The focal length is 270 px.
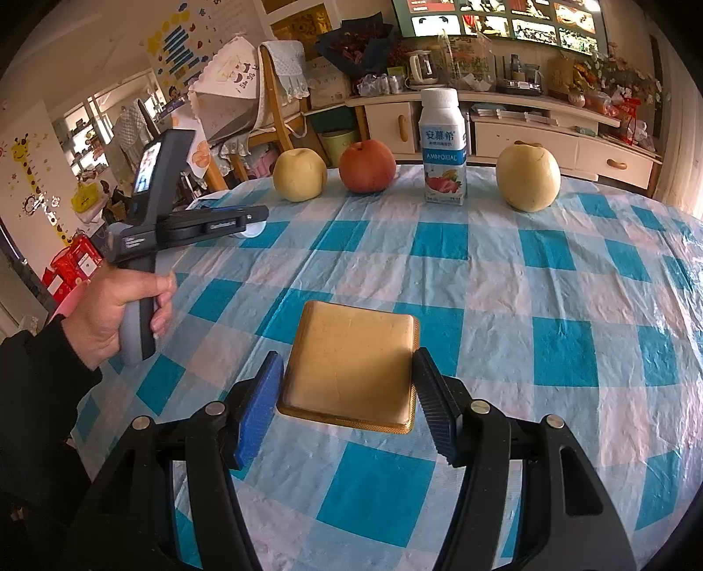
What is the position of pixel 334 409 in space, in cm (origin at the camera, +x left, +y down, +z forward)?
(0.6, 5.0, 10.3)

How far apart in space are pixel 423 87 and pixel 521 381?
1.365 meters

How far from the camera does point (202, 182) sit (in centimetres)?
129.1

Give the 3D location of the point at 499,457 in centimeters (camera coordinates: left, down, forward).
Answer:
(-3.8, 4.2, 4.9)

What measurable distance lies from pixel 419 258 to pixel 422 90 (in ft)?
0.601

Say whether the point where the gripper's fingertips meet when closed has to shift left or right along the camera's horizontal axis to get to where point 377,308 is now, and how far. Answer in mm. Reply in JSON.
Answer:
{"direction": "right", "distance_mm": 23}

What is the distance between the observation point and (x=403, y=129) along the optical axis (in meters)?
1.167

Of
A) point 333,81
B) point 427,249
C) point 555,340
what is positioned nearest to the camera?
point 555,340

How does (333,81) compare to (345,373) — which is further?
(333,81)

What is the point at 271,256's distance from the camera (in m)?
0.300

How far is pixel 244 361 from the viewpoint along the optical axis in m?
0.206

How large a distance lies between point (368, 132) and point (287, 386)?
1.464m

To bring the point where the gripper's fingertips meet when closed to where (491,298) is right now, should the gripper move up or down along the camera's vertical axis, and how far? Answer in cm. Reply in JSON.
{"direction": "up", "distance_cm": 2.7}

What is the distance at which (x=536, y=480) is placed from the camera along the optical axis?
0.046 m

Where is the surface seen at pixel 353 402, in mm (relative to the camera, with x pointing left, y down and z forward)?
(-3, 48, 105)

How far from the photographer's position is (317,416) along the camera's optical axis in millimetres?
103

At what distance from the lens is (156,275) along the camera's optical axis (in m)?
0.195

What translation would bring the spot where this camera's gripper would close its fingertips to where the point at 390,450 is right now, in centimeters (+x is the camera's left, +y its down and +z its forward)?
(-2.4, 6.0, 0.8)

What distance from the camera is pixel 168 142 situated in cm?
15.8

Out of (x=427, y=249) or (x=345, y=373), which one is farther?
(x=427, y=249)

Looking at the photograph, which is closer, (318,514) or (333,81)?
(318,514)

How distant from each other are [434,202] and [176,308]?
337mm

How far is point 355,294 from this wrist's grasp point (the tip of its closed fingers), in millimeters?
105

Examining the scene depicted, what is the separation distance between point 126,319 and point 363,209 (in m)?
0.288

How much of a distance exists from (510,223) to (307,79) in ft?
4.941

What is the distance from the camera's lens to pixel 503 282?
198 mm

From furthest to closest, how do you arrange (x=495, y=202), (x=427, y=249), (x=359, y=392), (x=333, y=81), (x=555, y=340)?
(x=333, y=81), (x=495, y=202), (x=427, y=249), (x=555, y=340), (x=359, y=392)
